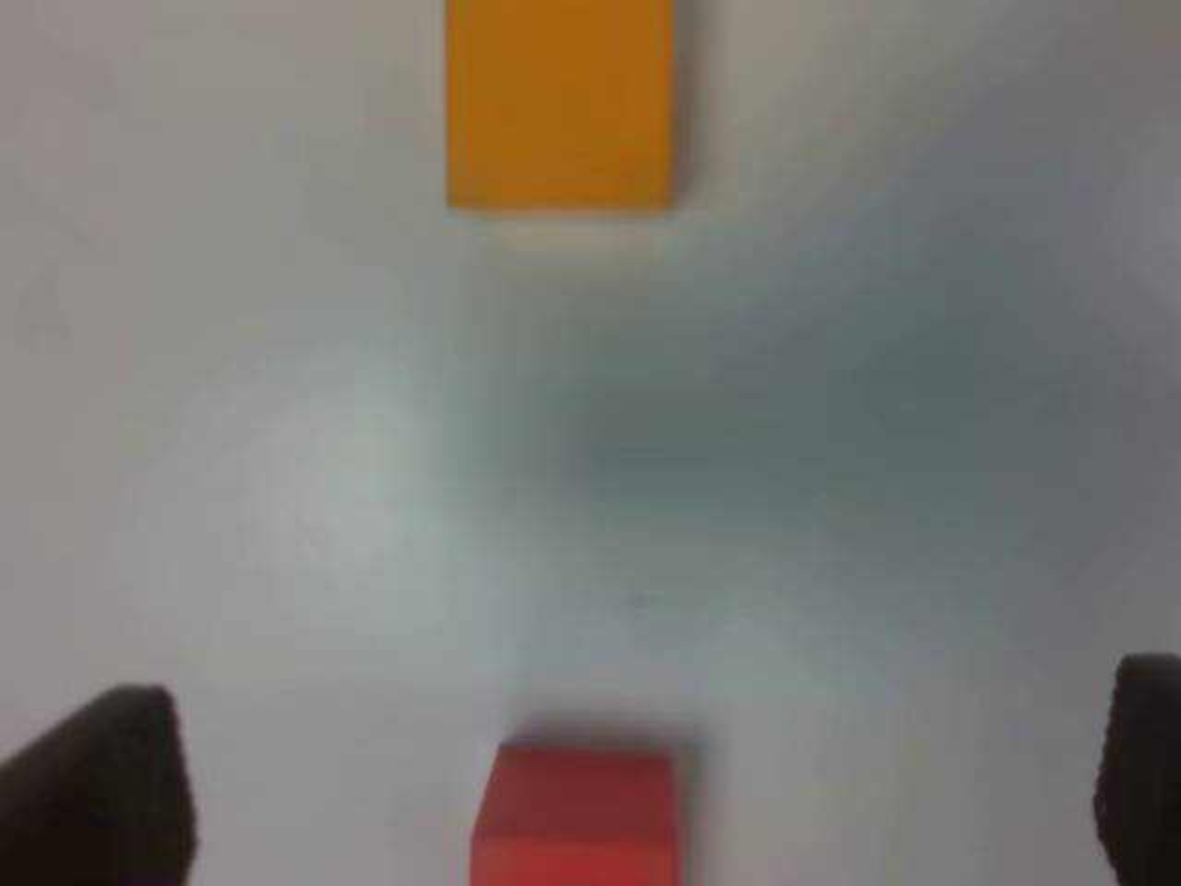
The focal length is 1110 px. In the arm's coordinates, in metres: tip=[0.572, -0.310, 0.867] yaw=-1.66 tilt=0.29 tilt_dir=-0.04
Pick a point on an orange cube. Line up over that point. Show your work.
Orange cube: at (560, 83)
Going straight down, the gripper lands at: (615, 543)
Error right in the picture ≈ -0.010 m
Error up in the picture ≈ 0.085 m
Picture right, in the arm's axes = (cos(yaw), sin(yaw)) = (cos(-1.66), sin(-1.66)) = (-0.089, -0.996)
Picture up, in the arm's axes = (-sin(yaw), cos(yaw)) = (0.996, -0.089)
Move = error right * picture right + error up * picture up = -0.010 * (-0.089, -0.996) + 0.085 * (0.996, -0.089) = (0.086, 0.002) m
Goal = tip + move = (0.572, -0.310) + (0.086, 0.002) = (0.658, -0.308) m
Length of the move = sqrt(0.086^2 + 0.002^2) = 0.086 m
Lined up before the move (within 0.02 m)? 0.086 >= 0.02, so no
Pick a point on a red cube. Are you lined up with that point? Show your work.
Red cube: at (567, 816)
Going straight down, the gripper lands at: (615, 543)
Error right in the picture ≈ -0.010 m
Error up in the picture ≈ -0.050 m
Picture right, in the arm's axes = (cos(yaw), sin(yaw)) = (cos(-1.66), sin(-1.66)) = (-0.089, -0.996)
Picture up, in the arm's axes = (-sin(yaw), cos(yaw)) = (0.996, -0.089)
Move = error right * picture right + error up * picture up = -0.010 * (-0.089, -0.996) + (-0.050) * (0.996, -0.089) = (-0.049, 0.014) m
Goal = tip + move = (0.572, -0.310) + (-0.049, 0.014) = (0.523, -0.296) m
Length of the move = sqrt((-0.049)^2 + 0.014^2) = 0.051 m
Lined up (within 0.02 m)? 0.051 >= 0.02, so no
